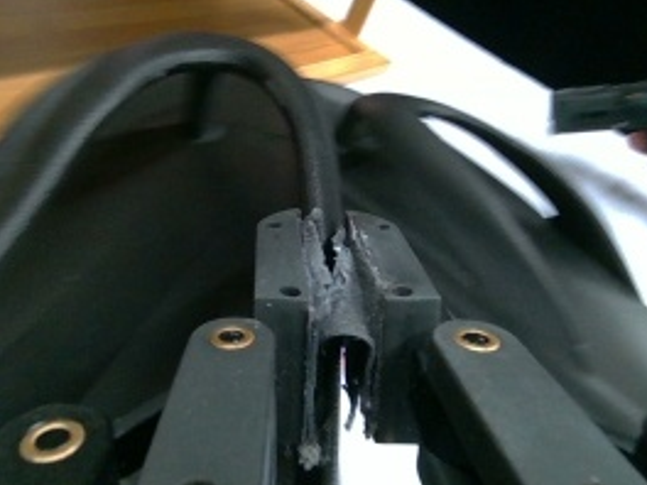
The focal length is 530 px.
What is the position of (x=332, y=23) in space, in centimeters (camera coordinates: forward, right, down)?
(43.4, 0.6, -18.0)

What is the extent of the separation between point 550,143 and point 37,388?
0.42m

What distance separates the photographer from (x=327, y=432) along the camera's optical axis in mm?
86

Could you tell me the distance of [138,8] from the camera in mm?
346

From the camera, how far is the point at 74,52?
0.29 metres

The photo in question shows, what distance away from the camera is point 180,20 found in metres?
0.35

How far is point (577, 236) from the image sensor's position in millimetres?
295

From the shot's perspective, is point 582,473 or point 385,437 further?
point 385,437

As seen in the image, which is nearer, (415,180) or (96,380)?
(96,380)

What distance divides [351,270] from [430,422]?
3.1cm

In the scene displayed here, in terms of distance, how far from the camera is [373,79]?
16.31 inches

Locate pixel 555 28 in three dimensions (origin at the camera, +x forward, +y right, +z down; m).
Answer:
(0.801, 0.338, -0.316)

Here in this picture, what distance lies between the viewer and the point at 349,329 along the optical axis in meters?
0.09

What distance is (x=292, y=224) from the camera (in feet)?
0.38

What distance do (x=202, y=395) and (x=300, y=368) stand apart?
0.02 metres

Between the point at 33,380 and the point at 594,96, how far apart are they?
36.2 cm

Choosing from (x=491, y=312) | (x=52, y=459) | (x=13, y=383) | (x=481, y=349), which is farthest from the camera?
(x=491, y=312)

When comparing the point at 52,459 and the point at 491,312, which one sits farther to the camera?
the point at 491,312

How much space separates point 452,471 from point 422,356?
0.02 meters

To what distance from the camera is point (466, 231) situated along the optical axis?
0.796 ft

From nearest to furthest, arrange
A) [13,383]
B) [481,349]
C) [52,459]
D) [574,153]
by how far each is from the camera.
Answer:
[52,459], [481,349], [13,383], [574,153]

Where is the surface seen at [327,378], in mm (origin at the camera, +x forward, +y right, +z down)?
(88, 0, 22)

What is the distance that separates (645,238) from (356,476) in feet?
1.01
